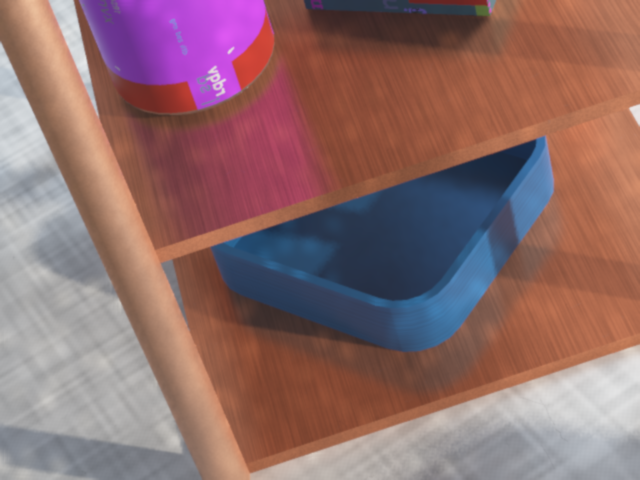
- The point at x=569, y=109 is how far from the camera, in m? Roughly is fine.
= 0.70
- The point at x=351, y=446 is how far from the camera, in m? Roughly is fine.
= 0.80
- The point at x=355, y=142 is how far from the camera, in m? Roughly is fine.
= 0.71
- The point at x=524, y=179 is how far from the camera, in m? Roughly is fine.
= 0.84
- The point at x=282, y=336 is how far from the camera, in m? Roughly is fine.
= 0.84
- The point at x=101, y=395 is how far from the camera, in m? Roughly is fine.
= 0.85
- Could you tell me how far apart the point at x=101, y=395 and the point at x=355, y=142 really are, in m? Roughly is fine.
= 0.22
